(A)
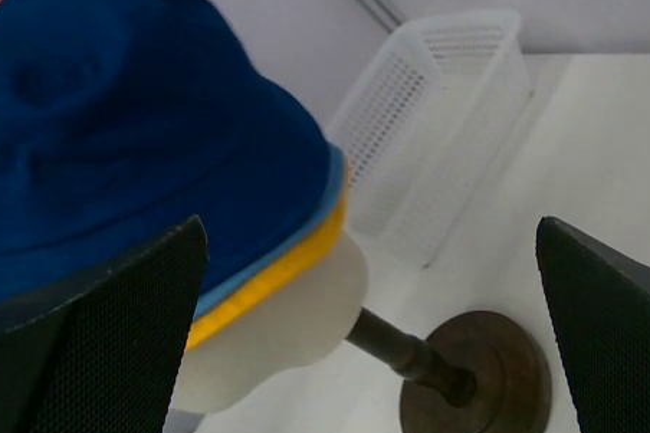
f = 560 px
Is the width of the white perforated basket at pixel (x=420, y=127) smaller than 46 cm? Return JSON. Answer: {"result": true}
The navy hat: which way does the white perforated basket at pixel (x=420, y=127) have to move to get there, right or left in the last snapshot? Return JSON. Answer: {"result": "left"}
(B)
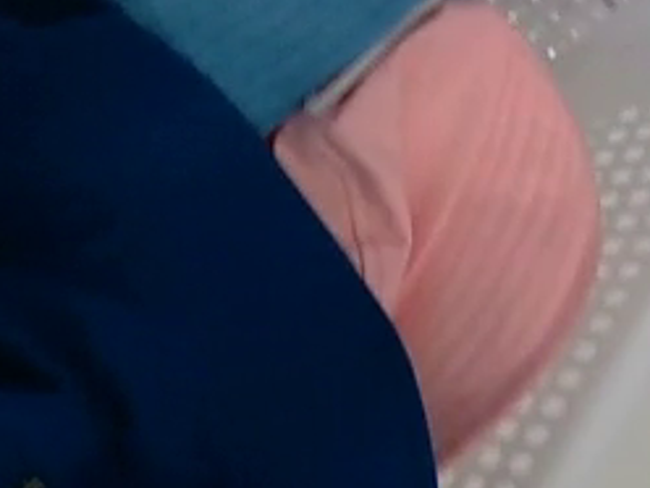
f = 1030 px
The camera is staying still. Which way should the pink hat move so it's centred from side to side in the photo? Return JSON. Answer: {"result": "left"}
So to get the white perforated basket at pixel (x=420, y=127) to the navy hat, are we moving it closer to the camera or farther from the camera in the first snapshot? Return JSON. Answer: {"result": "closer"}
